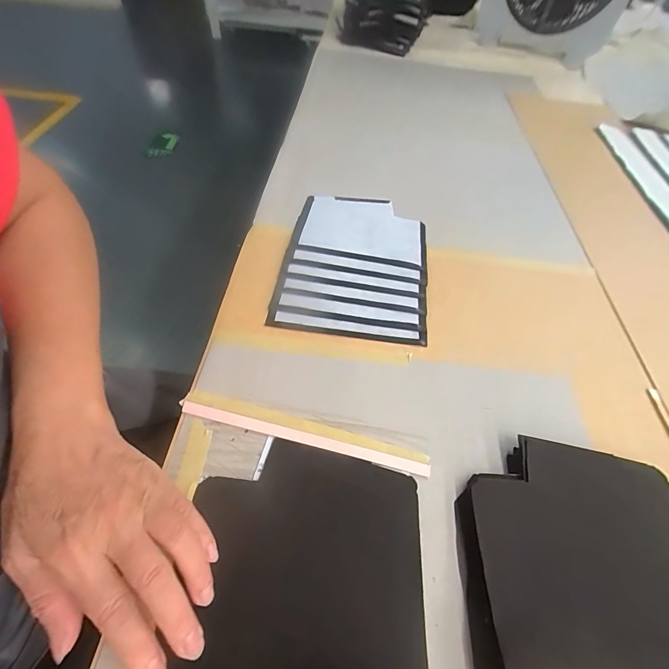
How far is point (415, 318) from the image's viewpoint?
391mm

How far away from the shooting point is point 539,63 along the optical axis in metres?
0.822

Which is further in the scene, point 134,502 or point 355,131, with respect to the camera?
point 355,131

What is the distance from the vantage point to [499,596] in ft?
0.778

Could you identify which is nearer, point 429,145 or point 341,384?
point 341,384

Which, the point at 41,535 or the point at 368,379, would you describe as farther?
the point at 368,379

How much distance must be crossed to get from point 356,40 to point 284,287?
2.913 ft

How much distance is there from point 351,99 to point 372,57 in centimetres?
17.6

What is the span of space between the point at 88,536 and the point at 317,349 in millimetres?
226

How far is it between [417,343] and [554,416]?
5.54 inches

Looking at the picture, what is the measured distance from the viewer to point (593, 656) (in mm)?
222

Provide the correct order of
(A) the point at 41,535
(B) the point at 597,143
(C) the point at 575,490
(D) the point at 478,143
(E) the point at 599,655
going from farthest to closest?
(D) the point at 478,143 > (B) the point at 597,143 > (C) the point at 575,490 > (E) the point at 599,655 > (A) the point at 41,535

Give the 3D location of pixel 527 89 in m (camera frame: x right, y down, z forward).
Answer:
(0.468, -0.595, 0.859)

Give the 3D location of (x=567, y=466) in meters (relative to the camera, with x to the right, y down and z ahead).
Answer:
(0.196, 0.111, 0.298)

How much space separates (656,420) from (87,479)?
18.91 inches

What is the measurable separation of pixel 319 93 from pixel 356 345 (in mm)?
1031

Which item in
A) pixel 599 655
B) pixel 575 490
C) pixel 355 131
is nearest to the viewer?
pixel 599 655

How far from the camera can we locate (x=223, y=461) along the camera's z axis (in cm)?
28.8

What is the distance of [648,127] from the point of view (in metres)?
0.708

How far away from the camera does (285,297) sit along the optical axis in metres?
0.389

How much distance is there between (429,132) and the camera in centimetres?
105.0

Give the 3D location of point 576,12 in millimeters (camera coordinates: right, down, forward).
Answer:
(525, -699, 767)

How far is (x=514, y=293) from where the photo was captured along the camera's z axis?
51.1 cm
